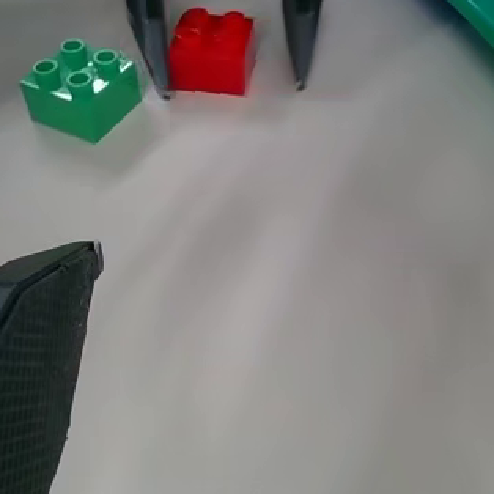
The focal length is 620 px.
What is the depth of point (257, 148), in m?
0.243
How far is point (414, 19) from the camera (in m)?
0.307
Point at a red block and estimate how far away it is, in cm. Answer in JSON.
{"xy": [210, 57], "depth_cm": 24.9}
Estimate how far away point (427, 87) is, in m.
0.270
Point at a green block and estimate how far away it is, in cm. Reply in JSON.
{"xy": [81, 92], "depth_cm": 22.7}
